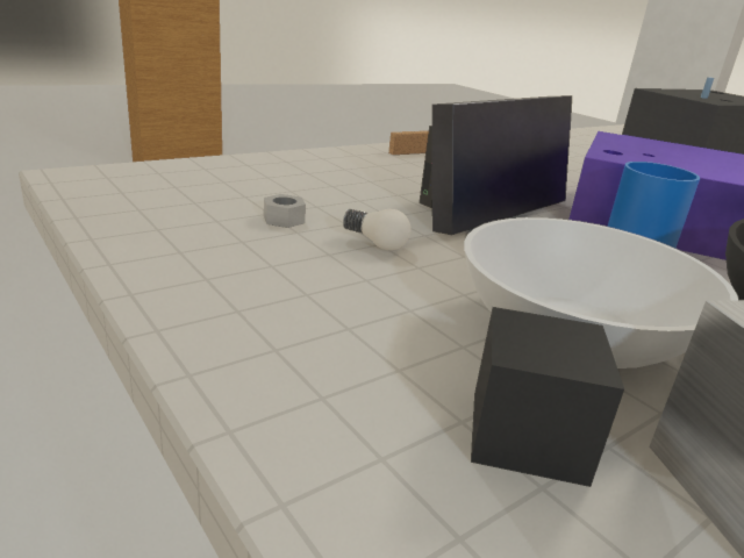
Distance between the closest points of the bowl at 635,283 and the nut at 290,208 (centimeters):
13.1
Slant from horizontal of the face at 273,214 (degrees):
90
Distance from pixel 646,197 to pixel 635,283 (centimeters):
7.7
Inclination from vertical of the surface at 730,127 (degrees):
0
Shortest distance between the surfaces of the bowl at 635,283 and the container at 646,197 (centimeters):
5.4
